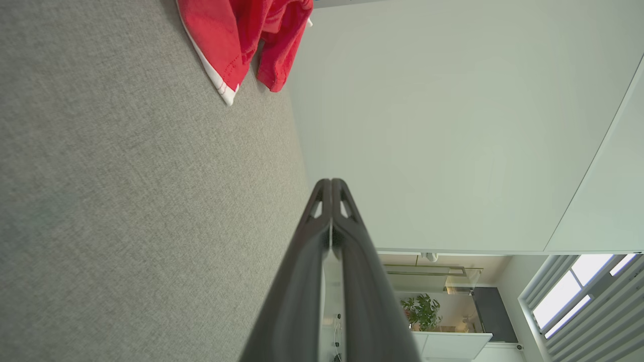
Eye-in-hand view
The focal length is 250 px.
Of point (186, 64) and point (132, 73), the one farther from the camera is point (186, 64).
From point (132, 73) to point (273, 153) it is 0.16 metres.
Ranking point (68, 153) and point (273, 153) by depth, the farther comes out as point (273, 153).
The depth of point (68, 244) is 0.10 metres.
Point (68, 153) lies at a distance from point (178, 80) of about 0.07 metres.
The distance from the camera to point (119, 312) comes out to 0.12 metres.
Point (178, 80) appears at a camera distance of 0.14 metres.
